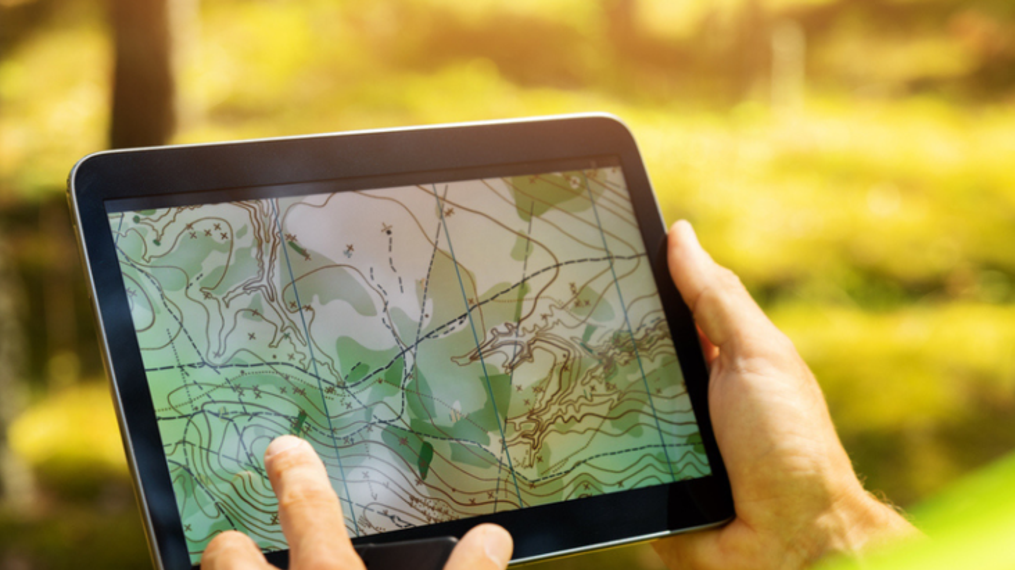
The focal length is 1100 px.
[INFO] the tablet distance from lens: 17.2 in
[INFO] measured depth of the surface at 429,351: 17.3 in
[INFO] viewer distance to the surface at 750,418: 18.4 in
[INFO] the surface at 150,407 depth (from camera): 15.4 in
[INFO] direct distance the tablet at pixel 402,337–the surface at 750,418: 5.9 in
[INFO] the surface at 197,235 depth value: 16.4 in
